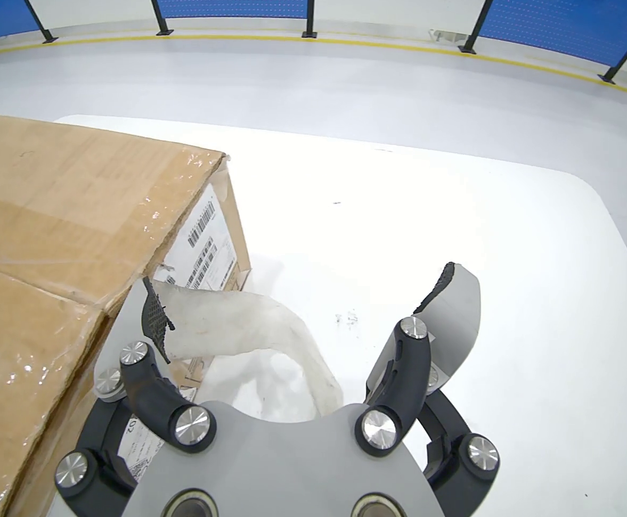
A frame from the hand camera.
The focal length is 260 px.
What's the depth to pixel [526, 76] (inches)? 84.0 in
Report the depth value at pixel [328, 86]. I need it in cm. 179.6 cm
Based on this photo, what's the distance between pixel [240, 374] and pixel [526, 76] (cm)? 315.0 cm
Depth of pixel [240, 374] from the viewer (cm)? 24.3 cm
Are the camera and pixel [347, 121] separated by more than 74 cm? yes
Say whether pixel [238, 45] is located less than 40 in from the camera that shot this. no
